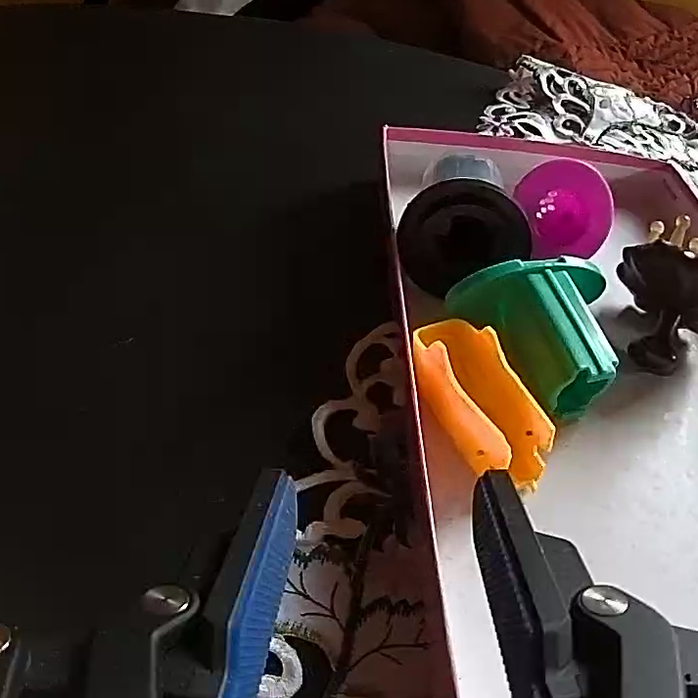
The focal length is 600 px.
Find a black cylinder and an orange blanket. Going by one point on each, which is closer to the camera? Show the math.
Black cylinder: at (460, 231), depth ≈ 25.7 cm
Orange blanket: at (591, 23), depth ≈ 70.1 cm
Comparison: 25.7 < 70.1
Answer: black cylinder
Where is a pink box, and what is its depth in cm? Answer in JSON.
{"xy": [412, 426], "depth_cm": 19.7}
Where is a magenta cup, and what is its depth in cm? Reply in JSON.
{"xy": [563, 203], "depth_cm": 29.5}
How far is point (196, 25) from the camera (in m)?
0.488
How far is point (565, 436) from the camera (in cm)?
23.2
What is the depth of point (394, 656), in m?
0.169
